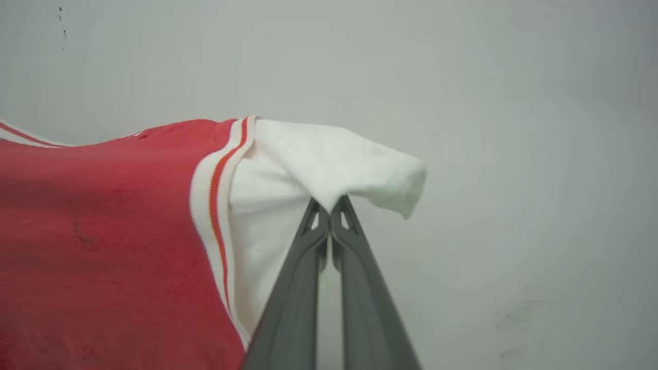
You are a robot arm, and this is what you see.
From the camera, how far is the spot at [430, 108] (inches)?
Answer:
About 13.2 inches
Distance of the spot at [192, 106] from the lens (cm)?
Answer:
About 31.9 centimeters
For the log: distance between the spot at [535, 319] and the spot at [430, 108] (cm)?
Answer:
About 42.5 centimeters
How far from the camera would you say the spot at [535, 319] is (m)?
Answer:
About 0.428 meters
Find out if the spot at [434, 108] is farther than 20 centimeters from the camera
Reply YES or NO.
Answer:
YES
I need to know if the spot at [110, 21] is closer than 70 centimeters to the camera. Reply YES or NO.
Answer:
YES
